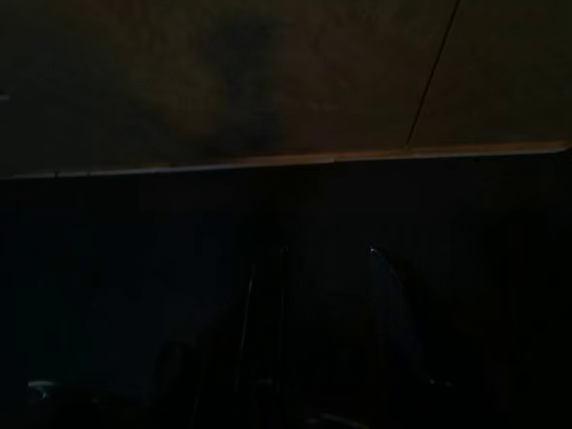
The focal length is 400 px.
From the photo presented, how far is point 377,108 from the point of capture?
1.723 ft

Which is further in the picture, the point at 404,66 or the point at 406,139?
the point at 406,139

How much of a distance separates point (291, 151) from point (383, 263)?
60.9 cm

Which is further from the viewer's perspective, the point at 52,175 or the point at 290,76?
the point at 52,175

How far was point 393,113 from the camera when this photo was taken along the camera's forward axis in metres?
0.538

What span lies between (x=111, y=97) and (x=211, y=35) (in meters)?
0.196

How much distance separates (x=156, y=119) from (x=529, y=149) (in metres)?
0.626

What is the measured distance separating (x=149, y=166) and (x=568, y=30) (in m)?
0.690

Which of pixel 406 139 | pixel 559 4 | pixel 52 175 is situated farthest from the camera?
pixel 52 175

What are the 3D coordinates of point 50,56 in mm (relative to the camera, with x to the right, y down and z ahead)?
(-250, -168, 418)

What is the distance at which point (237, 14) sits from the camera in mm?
353

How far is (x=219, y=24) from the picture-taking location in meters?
0.367

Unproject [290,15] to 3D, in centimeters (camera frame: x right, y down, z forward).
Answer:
(0.4, -18.2, 35.3)

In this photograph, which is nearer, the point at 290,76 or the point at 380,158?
the point at 290,76

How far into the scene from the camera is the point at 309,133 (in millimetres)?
611

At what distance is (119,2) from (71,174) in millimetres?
588

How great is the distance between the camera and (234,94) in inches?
19.41

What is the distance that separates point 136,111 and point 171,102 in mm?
61

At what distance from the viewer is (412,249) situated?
68.8cm

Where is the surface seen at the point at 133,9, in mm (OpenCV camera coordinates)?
(-136, -184, 349)

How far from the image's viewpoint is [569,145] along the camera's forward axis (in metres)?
0.659

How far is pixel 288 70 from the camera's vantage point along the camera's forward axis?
43.8 cm

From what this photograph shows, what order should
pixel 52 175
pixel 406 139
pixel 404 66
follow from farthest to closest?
1. pixel 52 175
2. pixel 406 139
3. pixel 404 66
